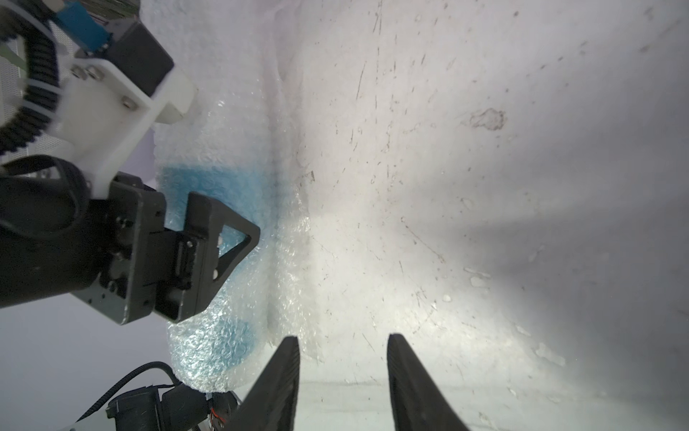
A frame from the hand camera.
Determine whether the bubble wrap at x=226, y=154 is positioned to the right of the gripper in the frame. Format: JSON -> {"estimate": false}
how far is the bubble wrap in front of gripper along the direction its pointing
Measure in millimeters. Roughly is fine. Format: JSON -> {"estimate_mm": 129}
